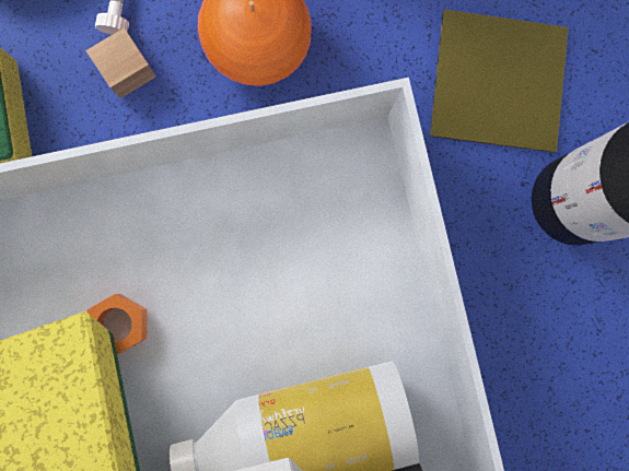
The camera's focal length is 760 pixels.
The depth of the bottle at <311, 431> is 42.0 cm.
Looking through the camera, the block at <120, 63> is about 47.0 cm away.
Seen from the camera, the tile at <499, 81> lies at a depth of 49.9 cm.
